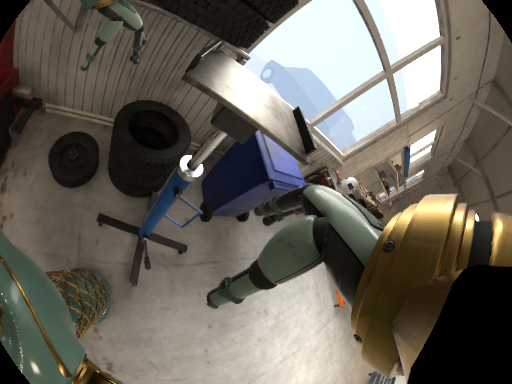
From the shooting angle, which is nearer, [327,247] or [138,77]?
[327,247]

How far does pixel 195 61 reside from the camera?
217 mm

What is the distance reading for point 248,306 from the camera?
1593mm

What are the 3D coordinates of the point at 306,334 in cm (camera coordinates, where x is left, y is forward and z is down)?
(-71.4, 188.9, 201.4)

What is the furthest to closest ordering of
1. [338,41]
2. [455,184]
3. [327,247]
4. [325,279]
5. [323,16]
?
1. [338,41]
2. [323,16]
3. [455,184]
4. [325,279]
5. [327,247]

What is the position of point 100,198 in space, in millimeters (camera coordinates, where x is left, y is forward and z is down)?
(1272, 1070, 53)

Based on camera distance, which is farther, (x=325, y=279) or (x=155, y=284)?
(x=325, y=279)

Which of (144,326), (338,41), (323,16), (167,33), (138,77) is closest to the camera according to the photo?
(167,33)

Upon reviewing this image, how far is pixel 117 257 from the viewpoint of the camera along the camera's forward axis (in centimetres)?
100.3

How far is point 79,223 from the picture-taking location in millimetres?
864

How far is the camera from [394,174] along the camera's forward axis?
3.666 metres

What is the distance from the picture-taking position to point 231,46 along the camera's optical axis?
2.098 feet

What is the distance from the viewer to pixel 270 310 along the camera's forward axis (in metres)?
1.741

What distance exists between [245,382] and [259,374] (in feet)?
0.655

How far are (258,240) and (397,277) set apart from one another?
7.177 feet

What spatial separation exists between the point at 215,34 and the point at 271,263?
830 mm

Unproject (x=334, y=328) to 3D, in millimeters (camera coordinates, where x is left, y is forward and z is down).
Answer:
(-1425, 2353, 2478)

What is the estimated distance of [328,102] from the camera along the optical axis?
425.3 cm

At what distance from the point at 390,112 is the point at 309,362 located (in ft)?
70.456

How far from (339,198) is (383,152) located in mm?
4079

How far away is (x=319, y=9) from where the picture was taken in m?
5.607

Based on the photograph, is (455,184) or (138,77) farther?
(455,184)

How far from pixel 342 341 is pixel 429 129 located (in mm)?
4846
